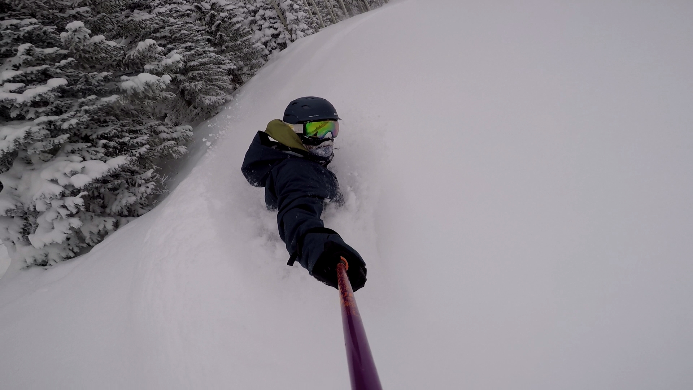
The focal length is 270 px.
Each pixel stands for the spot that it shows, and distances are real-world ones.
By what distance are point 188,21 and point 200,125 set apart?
4069 mm

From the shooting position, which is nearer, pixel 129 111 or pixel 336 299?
pixel 336 299

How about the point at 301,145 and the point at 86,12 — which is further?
the point at 86,12

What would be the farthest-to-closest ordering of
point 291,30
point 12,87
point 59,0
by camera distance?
point 291,30 → point 59,0 → point 12,87

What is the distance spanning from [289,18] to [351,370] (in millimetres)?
20403

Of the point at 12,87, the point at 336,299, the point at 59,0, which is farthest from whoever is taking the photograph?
the point at 59,0

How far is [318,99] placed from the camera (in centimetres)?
269

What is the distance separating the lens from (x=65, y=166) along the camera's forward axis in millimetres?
5918

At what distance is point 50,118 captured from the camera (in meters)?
5.91

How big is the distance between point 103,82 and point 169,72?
2.18 m

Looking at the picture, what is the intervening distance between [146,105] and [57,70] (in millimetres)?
1891

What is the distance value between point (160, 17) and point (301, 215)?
37.3 feet

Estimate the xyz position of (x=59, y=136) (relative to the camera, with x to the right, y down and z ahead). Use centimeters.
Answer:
(-628, -127, 600)

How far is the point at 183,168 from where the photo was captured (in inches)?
337

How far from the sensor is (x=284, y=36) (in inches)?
703

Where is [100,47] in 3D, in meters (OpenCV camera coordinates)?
(-5.96, -3.58, 6.66)

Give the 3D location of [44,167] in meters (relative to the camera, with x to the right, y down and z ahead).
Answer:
(-6.60, -0.60, 6.01)

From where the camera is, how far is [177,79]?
391 inches

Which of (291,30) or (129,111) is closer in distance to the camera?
(129,111)

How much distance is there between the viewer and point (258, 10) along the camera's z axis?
1753cm

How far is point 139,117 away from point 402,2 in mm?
8147

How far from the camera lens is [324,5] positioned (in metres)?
28.9

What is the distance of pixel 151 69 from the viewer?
24.9 ft
